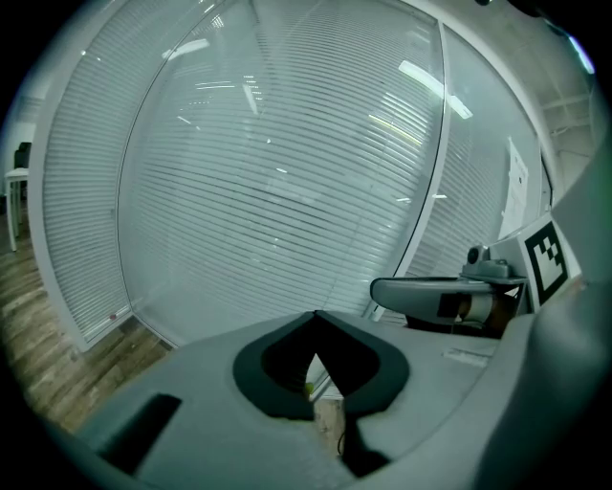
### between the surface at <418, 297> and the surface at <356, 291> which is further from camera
Farther: the surface at <356, 291>

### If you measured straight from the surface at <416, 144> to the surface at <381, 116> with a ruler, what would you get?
They're about 14.1 cm apart.

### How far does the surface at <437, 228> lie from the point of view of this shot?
The camera is 39.4 cm from the surface at <437, 228>.

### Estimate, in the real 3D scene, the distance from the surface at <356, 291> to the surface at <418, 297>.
They're about 38.5 cm apart.

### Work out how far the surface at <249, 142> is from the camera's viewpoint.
Its depth is about 34.7 cm.

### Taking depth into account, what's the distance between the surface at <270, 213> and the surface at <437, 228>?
About 54.1 cm apart.

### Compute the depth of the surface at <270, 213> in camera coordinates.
It's 39.6 cm away.

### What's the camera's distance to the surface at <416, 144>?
About 34.0 cm.

